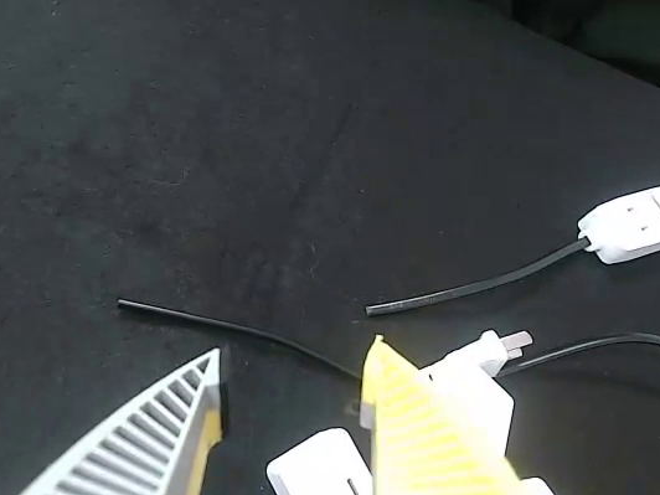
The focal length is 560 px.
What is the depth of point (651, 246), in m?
0.285
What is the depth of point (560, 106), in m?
0.341
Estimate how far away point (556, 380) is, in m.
0.252
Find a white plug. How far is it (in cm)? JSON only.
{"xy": [623, 228], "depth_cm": 28.2}
